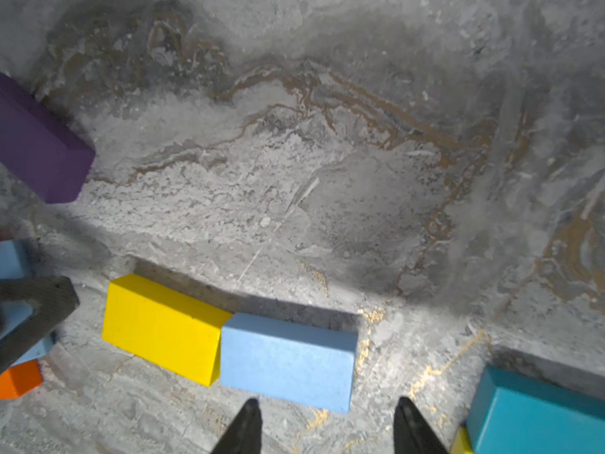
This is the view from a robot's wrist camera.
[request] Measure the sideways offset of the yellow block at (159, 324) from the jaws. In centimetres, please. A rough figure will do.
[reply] Looks like 8 centimetres to the left.
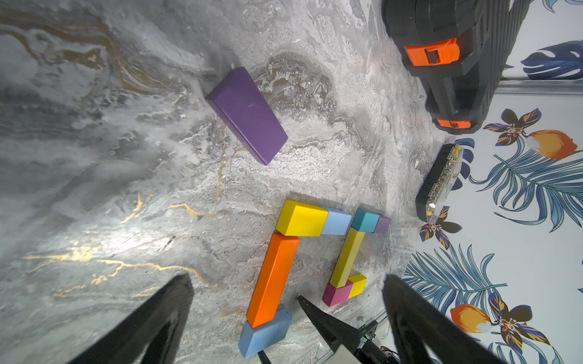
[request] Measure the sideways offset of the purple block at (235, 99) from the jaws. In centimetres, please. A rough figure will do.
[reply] Looks like 3 centimetres to the left.
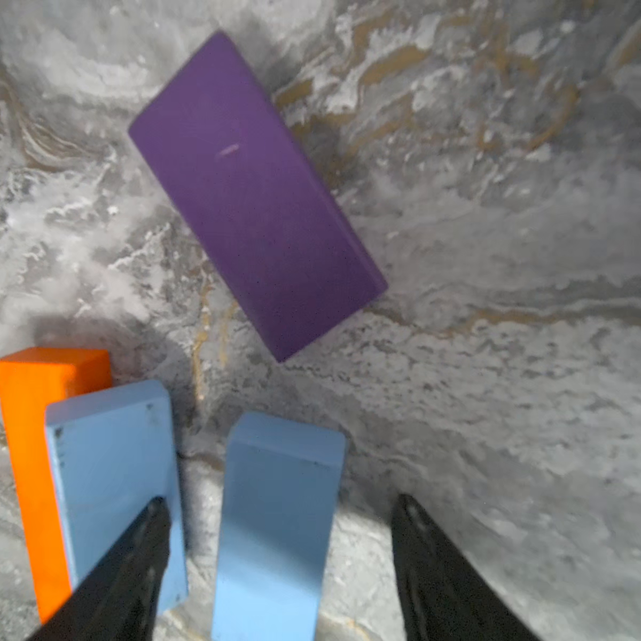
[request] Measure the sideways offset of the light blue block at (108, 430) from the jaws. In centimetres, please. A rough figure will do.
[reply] Looks like 4 centimetres to the left.
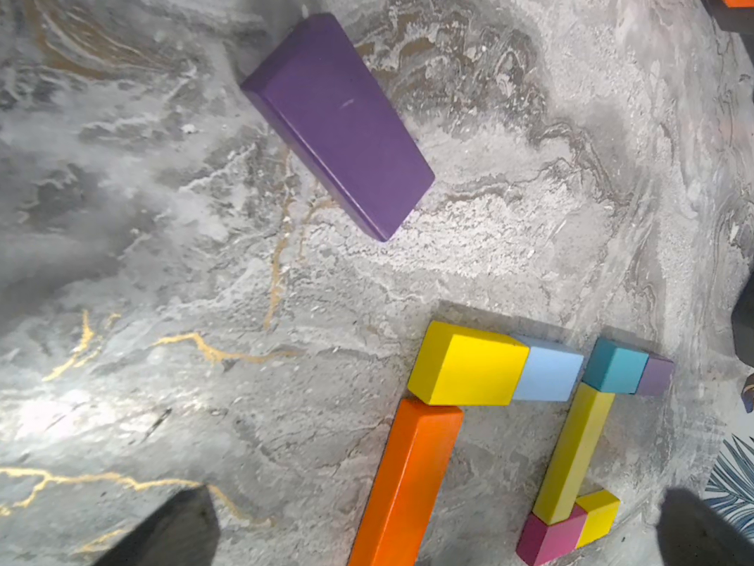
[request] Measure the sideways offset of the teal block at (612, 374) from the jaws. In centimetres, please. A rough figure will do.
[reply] Looks like 12 centimetres to the right.
